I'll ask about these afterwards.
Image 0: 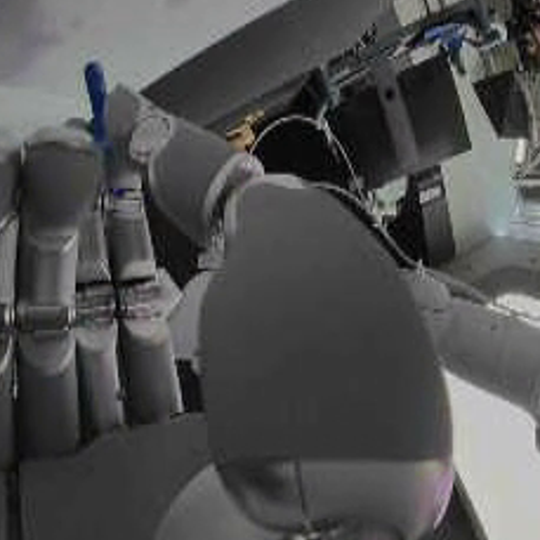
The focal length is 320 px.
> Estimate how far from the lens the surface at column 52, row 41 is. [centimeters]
Approx. 9.3 cm
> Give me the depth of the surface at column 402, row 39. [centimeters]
Approx. 91.6 cm
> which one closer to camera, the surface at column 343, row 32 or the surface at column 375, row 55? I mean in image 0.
The surface at column 343, row 32
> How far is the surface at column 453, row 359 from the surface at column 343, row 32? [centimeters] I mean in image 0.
Approx. 39.6 cm
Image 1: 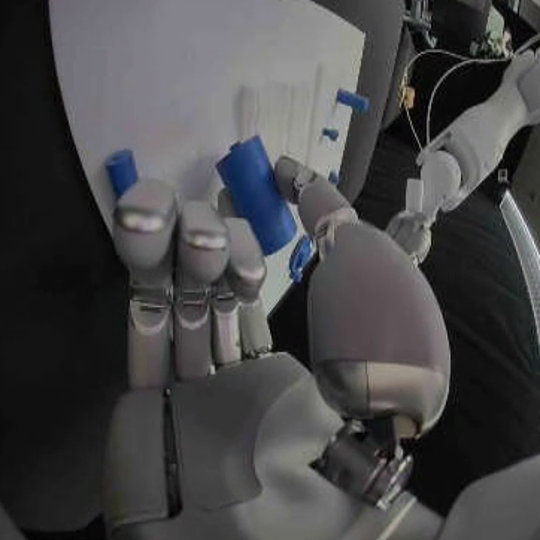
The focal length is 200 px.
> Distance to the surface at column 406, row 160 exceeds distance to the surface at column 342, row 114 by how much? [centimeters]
Approx. 145.8 cm
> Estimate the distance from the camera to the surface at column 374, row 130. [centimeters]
Approx. 49.8 cm
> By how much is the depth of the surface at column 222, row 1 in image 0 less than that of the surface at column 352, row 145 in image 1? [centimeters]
23.9 cm
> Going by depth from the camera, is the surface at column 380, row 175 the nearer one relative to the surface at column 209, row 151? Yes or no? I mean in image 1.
No
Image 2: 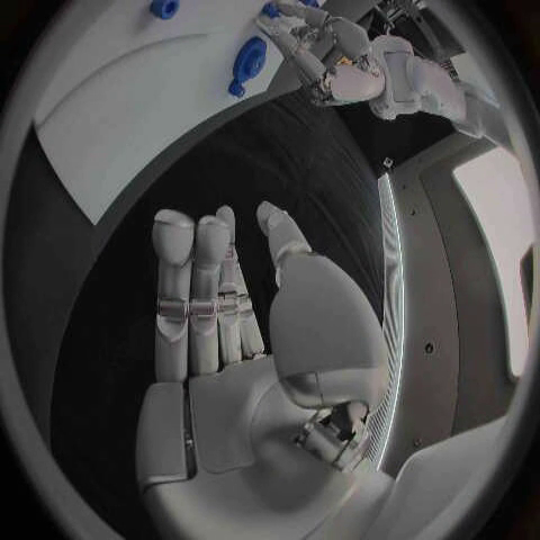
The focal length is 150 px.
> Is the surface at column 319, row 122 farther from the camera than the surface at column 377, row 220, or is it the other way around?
The surface at column 377, row 220
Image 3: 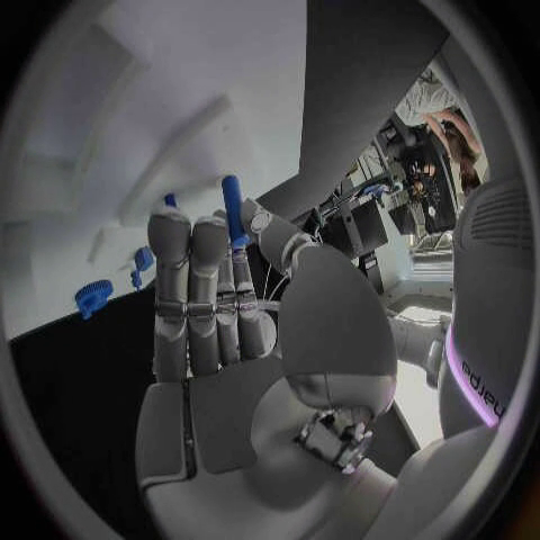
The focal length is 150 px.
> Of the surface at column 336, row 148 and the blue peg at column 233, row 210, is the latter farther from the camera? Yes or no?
No
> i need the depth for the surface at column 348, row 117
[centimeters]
Approx. 12.1 cm
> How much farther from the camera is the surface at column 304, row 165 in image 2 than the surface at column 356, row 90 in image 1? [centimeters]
70.6 cm
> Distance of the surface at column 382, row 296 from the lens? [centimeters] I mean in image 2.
Approx. 133.9 cm
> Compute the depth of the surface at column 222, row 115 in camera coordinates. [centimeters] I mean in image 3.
Approx. 7.0 cm
